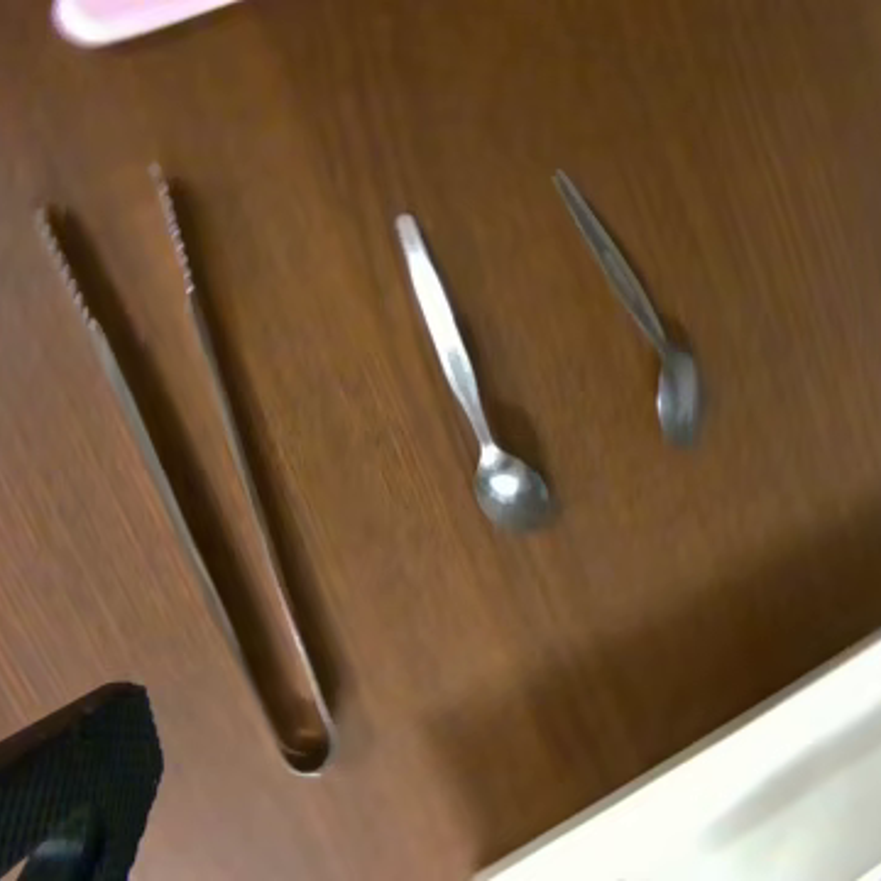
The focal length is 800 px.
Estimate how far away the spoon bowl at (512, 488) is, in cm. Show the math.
Physical size ≈ 3.6 cm
Edge pixels: (475, 473), (550, 515)
Size in the image = √((550 - 475)² + (515 - 473)²) = 86 px
Distance = focal length · physical size / size in the image = 800 · 3.6 / 86 = 33.5 cm
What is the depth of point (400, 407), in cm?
31.5
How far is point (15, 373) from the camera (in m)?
0.27
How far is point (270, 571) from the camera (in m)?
0.30
